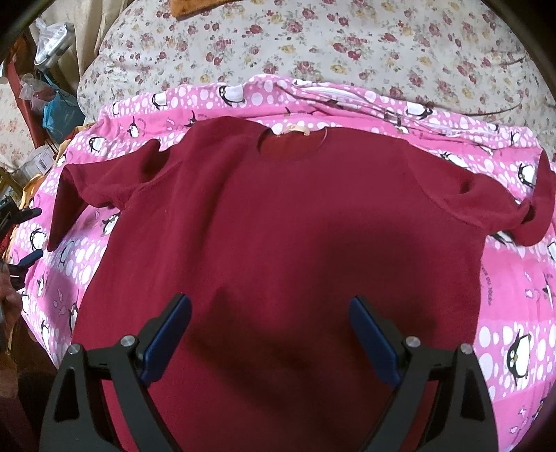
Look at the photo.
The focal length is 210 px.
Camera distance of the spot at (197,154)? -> About 24.0 centimetres
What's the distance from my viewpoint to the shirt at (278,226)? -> About 16.7 centimetres
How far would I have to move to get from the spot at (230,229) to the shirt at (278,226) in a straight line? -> About 4.0 centimetres
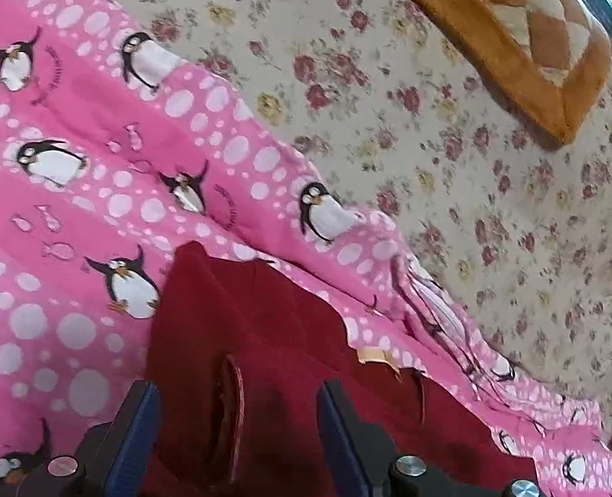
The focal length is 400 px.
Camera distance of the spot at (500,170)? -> About 44.1 centimetres
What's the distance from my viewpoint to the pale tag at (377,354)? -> About 33.2 centimetres
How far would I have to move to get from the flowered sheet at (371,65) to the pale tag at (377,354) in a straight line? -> About 26.8 centimetres
